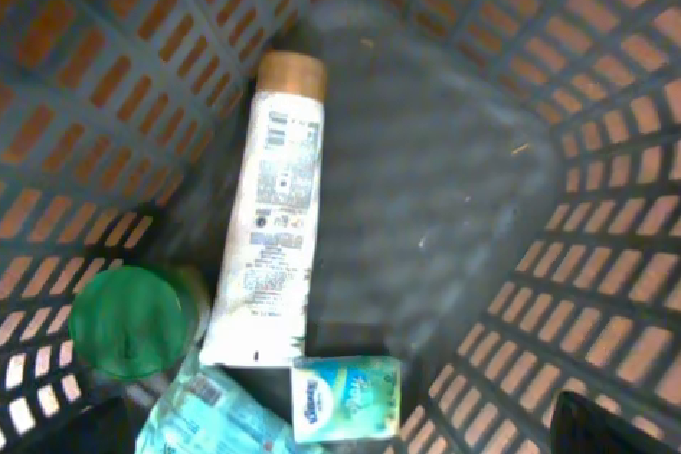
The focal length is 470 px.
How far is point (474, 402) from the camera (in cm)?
28.1
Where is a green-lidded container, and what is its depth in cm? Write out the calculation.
Position in the image: (131, 320)
Edge pixels: (138, 267), (138, 378)
Size in pixels = 378 - 267 = 111 px
Physical size ≈ 6.3 cm
Distance from the camera = focal length * physical size / size in pixels = 470 * 6.3 / 111 = 26.7 cm
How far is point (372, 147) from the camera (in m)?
0.346
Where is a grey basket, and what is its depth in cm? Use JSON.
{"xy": [632, 183], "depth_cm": 26.6}
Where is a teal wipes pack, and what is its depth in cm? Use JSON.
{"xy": [222, 443], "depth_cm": 30.8}
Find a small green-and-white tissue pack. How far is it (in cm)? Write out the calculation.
Position in the image: (347, 397)
Edge pixels: (291, 399), (399, 399)
Size in pixels = 399 - 291 = 108 px
Physical size ≈ 7.5 cm
Distance from the camera = focal length * physical size / size in pixels = 470 * 7.5 / 108 = 32.6 cm
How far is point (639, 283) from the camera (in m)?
0.220
